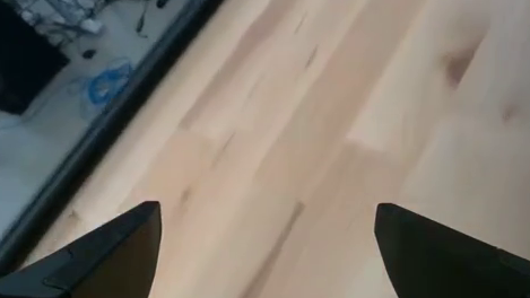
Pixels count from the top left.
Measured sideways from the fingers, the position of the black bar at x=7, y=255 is 186 mm to the left.
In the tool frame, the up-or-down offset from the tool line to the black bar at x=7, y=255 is 107 mm down.
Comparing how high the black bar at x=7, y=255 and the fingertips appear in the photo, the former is lower.
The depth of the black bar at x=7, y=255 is 273 mm.
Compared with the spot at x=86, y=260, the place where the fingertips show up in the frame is higher.
